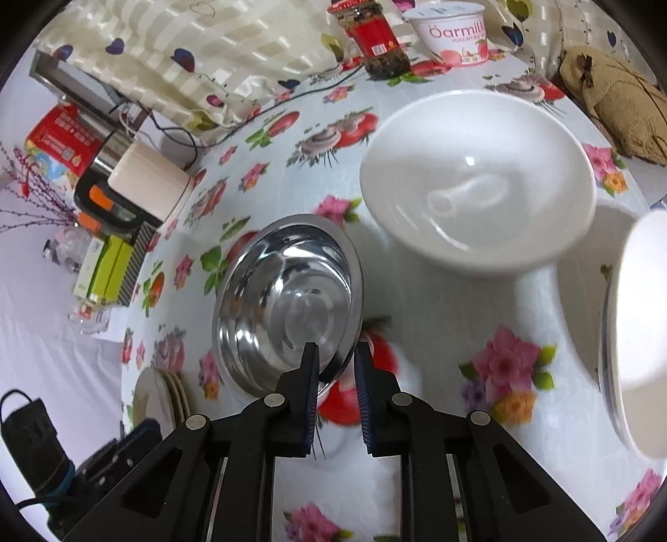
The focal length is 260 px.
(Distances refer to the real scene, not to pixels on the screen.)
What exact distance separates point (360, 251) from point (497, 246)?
9.8cm

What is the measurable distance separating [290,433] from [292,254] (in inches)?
5.39

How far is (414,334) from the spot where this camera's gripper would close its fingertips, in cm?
5.2

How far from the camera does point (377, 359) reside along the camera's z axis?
6.03 inches

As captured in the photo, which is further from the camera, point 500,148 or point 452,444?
point 500,148

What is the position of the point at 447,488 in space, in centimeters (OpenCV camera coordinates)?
(2.7, 4.8, 4.2)

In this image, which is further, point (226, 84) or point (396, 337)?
point (226, 84)

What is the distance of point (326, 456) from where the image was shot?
143 millimetres

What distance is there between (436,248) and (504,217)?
0.311ft

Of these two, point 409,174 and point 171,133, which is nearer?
point 409,174

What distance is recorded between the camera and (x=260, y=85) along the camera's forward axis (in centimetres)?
38.9

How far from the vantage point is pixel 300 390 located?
91 millimetres

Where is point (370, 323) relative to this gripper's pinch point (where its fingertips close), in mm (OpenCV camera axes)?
(23, -11, 34)

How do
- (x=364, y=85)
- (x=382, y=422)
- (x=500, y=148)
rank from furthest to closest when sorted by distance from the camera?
1. (x=364, y=85)
2. (x=500, y=148)
3. (x=382, y=422)

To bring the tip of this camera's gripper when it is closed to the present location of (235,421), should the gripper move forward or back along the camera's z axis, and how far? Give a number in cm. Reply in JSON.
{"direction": "back", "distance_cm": 5.7}

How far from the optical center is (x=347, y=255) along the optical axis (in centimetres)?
13.9

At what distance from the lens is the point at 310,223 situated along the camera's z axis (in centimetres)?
16.3

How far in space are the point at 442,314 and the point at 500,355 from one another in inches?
1.70

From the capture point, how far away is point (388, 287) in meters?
0.167

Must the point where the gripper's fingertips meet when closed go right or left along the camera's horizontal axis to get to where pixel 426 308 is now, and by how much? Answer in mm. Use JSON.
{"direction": "right", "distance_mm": 56}

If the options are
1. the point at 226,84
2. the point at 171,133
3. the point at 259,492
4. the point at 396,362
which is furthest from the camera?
the point at 171,133

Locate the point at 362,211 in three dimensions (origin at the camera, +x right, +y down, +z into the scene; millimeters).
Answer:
(24, -58, 201)

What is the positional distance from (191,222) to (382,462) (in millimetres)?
429

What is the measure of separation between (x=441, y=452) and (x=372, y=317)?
113 millimetres

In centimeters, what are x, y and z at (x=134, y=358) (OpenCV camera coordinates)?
(-36.7, 13.8, 35.5)

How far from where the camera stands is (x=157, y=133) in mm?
474

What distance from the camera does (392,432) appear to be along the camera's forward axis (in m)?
0.069
